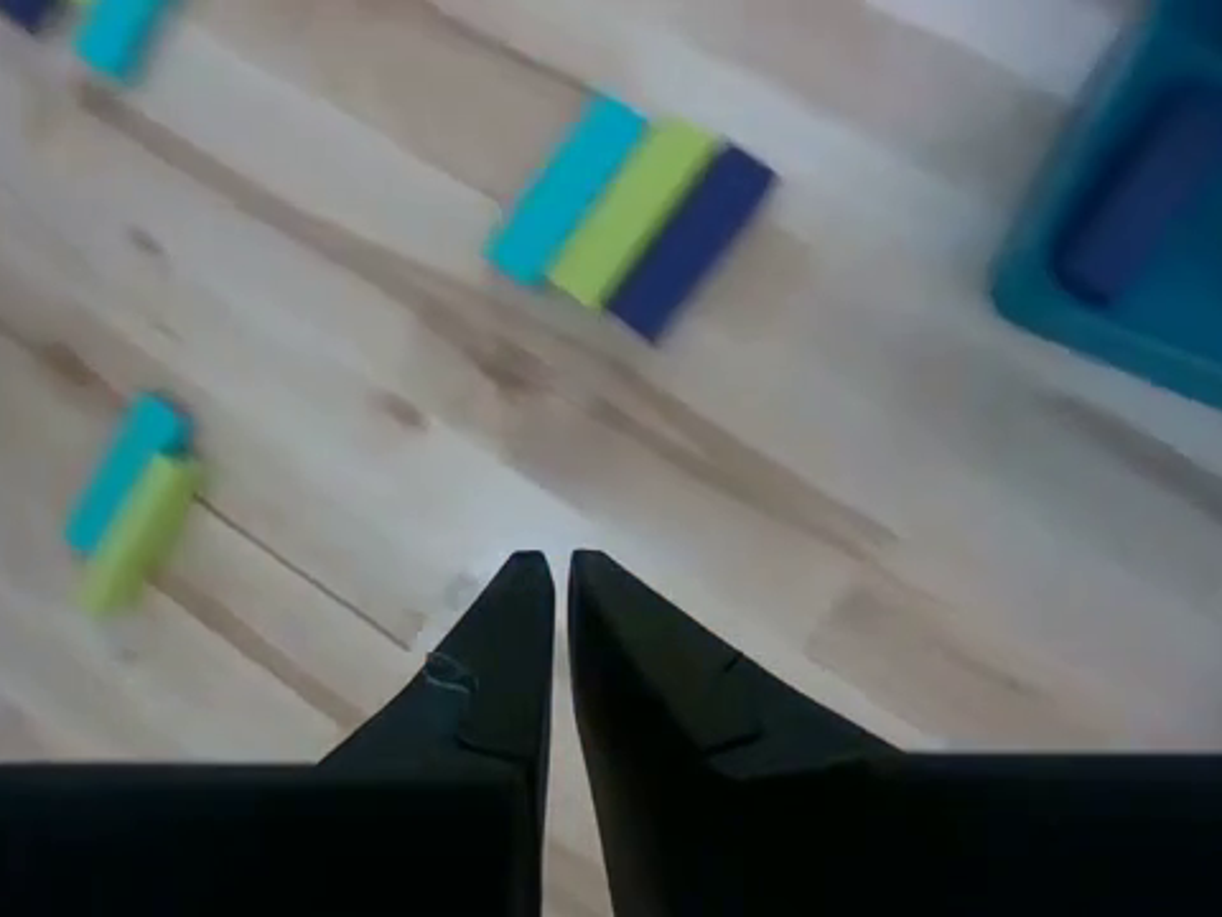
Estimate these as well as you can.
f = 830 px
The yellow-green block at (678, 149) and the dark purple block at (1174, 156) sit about 0.16 meters from each other.
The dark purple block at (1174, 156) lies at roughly 0.27 meters from the camera.
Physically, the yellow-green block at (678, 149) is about 0.08 meters in length.
